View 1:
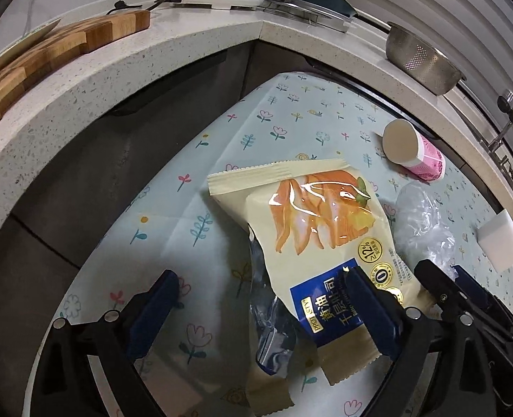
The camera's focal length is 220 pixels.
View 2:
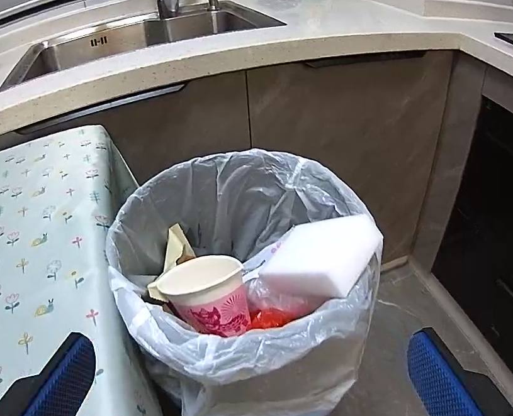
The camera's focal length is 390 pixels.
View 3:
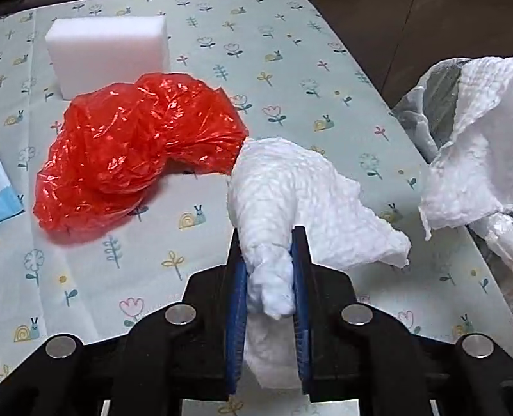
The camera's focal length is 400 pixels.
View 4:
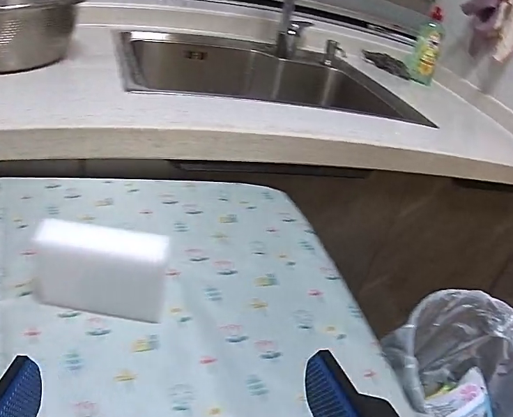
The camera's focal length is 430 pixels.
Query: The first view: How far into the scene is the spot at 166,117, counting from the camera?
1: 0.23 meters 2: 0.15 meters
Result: 1: 0.23 meters
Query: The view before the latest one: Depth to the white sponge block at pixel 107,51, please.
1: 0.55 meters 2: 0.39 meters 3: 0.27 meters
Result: 3: 0.27 meters
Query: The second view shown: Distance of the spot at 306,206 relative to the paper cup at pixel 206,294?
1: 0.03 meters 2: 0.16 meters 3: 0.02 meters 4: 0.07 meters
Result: 2: 0.16 meters
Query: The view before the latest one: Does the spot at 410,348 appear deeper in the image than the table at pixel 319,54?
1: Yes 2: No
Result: 2: No
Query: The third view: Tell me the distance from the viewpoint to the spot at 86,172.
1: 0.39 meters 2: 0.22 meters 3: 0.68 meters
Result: 2: 0.22 meters
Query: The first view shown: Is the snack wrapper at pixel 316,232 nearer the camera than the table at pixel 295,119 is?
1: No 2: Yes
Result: 2: Yes
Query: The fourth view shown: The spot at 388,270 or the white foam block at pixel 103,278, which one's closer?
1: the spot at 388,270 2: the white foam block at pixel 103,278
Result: 2: the white foam block at pixel 103,278
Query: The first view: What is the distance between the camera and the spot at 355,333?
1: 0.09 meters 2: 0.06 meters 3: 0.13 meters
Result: 1: 0.09 meters
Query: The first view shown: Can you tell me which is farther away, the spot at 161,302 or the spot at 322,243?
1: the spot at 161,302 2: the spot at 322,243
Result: 2: the spot at 322,243
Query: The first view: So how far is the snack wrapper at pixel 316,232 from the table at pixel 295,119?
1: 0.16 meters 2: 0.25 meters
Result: 1: 0.16 meters
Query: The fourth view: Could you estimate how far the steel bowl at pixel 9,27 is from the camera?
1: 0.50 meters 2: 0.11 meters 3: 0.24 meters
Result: 1: 0.50 meters
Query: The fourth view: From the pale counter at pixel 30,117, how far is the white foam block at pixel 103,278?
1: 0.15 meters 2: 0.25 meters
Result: 2: 0.25 meters
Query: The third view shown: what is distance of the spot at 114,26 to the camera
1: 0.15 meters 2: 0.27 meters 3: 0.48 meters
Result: 2: 0.27 meters
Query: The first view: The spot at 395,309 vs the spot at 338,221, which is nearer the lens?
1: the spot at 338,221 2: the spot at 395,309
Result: 2: the spot at 395,309
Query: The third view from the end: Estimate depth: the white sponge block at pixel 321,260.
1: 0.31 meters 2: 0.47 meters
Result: 1: 0.31 meters
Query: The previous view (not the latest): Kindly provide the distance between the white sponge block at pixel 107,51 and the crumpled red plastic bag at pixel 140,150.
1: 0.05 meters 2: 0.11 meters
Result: 2: 0.11 meters
